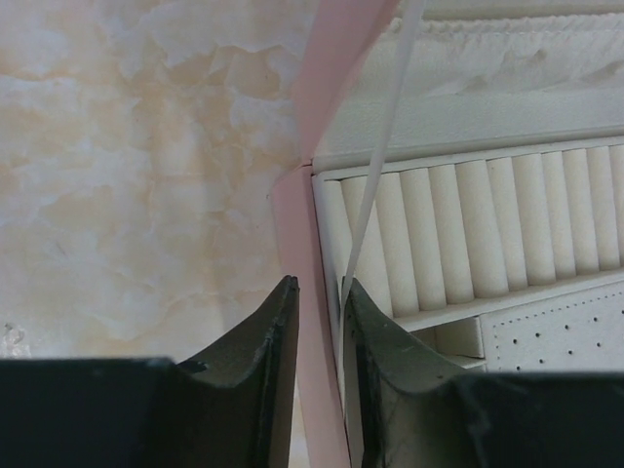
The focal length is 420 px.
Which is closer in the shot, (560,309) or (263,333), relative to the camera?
(263,333)

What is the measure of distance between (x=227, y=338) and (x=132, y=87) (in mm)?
166

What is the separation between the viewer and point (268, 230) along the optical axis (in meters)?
0.225

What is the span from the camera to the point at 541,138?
7.06 inches

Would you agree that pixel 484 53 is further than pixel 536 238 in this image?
No

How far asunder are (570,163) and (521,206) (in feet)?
0.112

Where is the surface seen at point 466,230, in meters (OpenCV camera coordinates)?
(0.065, -0.001, 0.175)

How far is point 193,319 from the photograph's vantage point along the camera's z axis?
0.216 metres

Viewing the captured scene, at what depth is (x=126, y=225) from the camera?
20.9 centimetres

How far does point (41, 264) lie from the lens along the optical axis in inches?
7.88

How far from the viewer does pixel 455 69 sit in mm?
128

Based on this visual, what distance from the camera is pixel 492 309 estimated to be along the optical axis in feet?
0.562

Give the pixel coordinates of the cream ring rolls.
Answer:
(523, 224)

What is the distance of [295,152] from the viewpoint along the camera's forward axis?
0.229m

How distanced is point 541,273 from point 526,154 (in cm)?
5.3

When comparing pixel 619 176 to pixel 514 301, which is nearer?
pixel 514 301

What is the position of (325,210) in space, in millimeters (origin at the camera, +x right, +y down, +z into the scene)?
(5, -9, 155)

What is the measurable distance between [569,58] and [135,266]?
201mm
